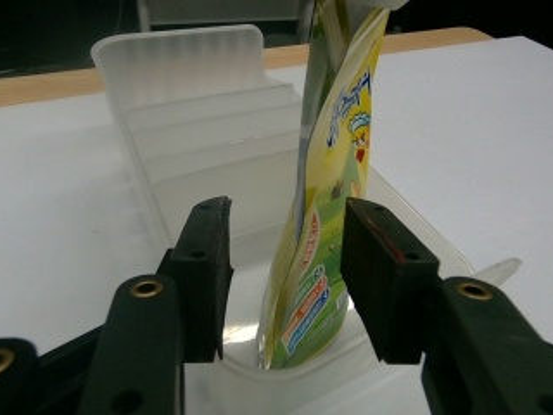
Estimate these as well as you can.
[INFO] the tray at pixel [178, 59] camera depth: 0.262 meters
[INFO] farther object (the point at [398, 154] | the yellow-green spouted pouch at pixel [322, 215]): the point at [398, 154]
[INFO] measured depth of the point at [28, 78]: 0.394 meters
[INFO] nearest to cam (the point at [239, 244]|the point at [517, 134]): the point at [239, 244]
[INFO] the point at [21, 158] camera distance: 0.279 meters
